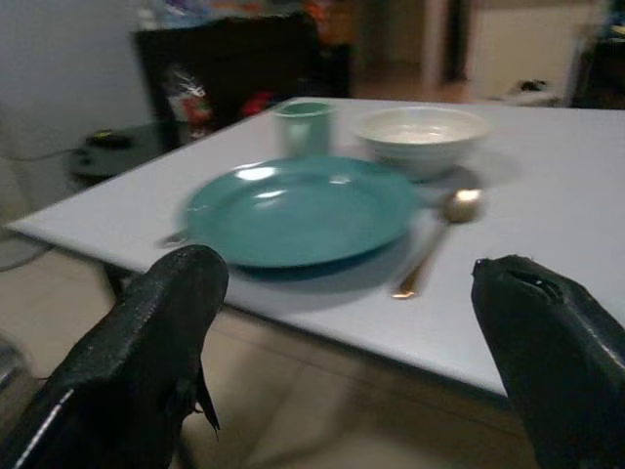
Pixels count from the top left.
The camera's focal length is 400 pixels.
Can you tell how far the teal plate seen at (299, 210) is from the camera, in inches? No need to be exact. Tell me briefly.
17 in, roughly.
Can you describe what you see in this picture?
A white table is set with a teal plate, a light green cup, a pale bowl and a spoon, with my two black gripper fingers in the foreground and a blurry room behind.
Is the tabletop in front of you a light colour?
Yes, the tabletop is white.
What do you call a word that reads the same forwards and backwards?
A palindrome
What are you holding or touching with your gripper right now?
My gripper is open and isn't holding or touching anything.
